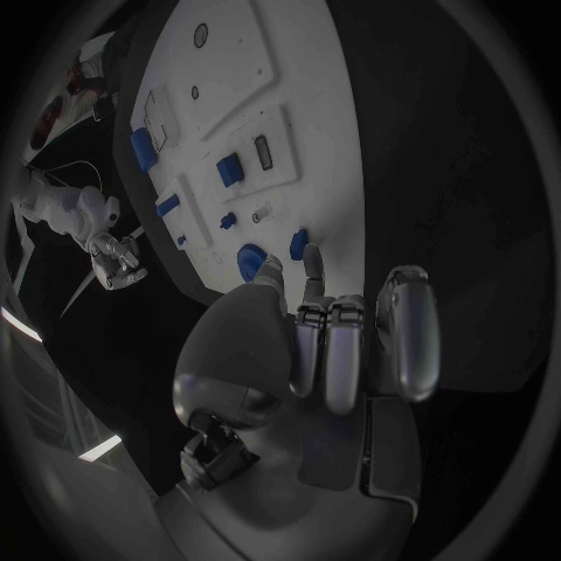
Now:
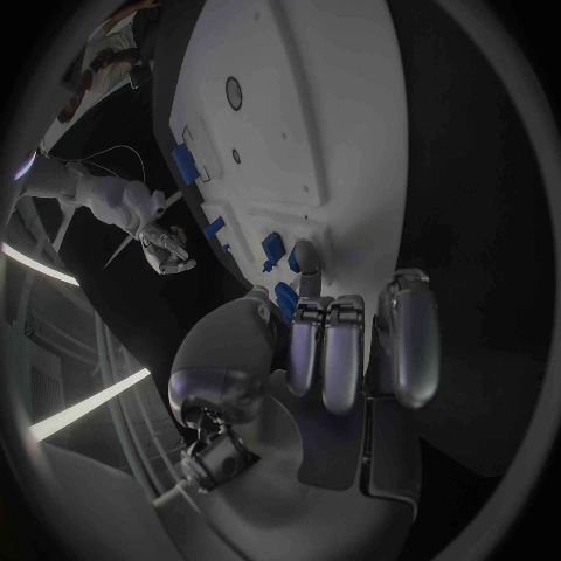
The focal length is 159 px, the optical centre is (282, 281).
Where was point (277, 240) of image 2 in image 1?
[234, 157]
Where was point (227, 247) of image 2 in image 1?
[182, 239]
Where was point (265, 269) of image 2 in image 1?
[224, 226]
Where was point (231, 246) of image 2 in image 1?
[187, 233]
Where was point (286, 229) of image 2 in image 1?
[243, 135]
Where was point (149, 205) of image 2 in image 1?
[102, 210]
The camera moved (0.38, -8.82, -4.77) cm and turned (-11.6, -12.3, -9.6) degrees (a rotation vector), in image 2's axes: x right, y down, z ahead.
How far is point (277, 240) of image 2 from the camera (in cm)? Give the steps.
Same point in image 1: (234, 157)
Lens distortion: too large to triangulate
Depth ~ 16.0 cm
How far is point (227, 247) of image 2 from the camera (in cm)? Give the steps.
Same point in image 1: (182, 239)
Lens distortion: too large to triangulate
Depth ~ 32.8 cm
